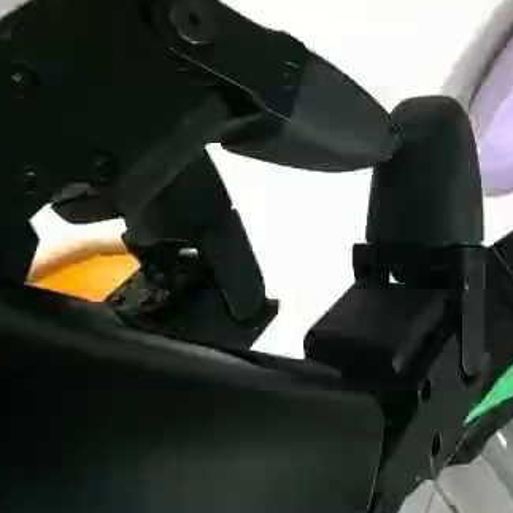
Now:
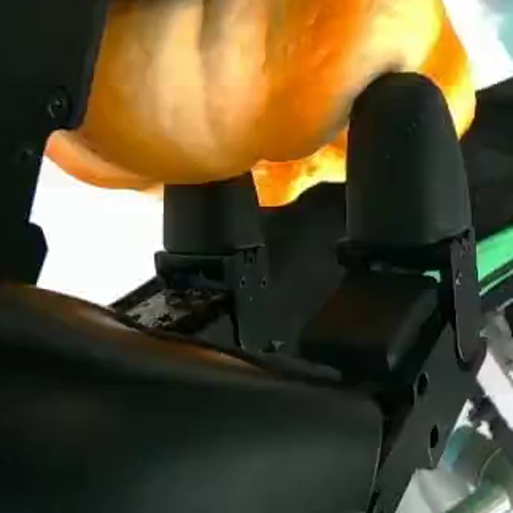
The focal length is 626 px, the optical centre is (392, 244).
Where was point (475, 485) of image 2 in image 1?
out of view
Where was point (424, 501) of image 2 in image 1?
out of view
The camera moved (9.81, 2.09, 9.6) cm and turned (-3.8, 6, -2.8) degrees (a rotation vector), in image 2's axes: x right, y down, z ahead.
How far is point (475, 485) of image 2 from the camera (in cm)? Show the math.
Match in image 1: out of view, so can't triangulate
Depth by eye ≈ 132.5 cm
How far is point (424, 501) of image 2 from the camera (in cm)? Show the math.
Match in image 1: out of view, so can't triangulate
Depth by eye ≈ 161.3 cm
